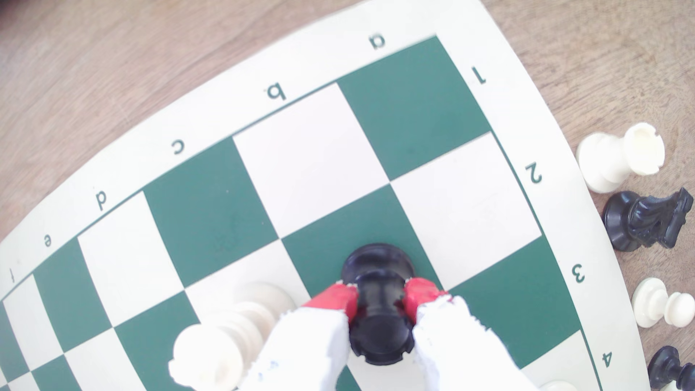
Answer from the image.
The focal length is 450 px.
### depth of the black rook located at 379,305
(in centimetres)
10.6 centimetres

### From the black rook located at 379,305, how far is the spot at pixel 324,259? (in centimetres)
3.3 centimetres

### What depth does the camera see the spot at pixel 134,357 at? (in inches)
5.2 inches

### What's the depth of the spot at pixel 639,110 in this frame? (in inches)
5.4 inches

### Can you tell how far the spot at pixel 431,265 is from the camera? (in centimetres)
13.4 centimetres

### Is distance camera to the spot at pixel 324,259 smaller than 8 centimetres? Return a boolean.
false

